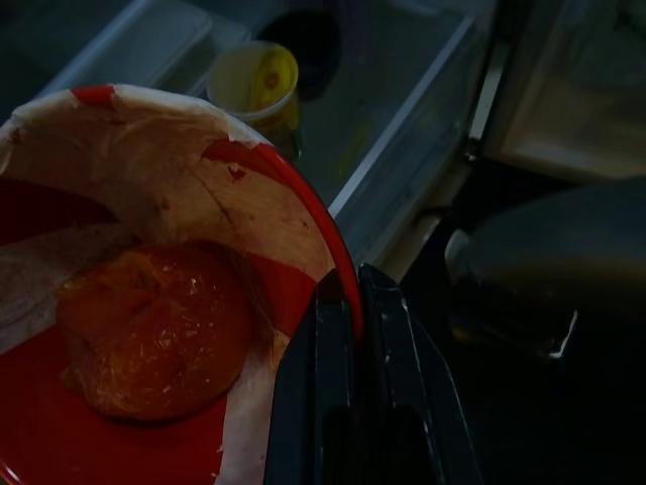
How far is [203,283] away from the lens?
0.134 m

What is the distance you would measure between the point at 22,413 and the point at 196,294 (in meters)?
0.075

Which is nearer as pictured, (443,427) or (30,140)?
(443,427)

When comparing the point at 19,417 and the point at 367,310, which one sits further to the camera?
the point at 19,417

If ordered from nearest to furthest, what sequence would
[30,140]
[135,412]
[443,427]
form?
[443,427], [30,140], [135,412]

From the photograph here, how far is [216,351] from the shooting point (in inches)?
5.49

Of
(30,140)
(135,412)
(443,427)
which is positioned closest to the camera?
(443,427)

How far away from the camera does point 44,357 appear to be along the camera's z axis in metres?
0.150

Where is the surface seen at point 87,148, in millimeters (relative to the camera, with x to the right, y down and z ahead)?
(-64, -24, 108)

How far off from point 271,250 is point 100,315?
6.2 cm

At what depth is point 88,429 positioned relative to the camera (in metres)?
0.146

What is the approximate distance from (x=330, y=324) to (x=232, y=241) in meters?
0.073

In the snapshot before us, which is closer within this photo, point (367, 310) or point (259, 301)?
point (367, 310)

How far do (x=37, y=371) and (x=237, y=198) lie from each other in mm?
101

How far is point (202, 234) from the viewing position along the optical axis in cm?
14.3

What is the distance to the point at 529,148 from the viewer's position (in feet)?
1.956

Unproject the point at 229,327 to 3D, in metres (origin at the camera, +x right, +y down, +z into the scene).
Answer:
(-0.033, 0.030, 0.139)

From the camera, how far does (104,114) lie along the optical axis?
9.2 cm

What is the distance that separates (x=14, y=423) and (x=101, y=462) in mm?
31

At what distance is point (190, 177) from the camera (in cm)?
12.6

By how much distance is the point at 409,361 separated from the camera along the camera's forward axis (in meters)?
0.071

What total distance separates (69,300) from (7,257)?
0.025 meters

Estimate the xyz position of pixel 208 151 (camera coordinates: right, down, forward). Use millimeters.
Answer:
(-32, -24, 112)
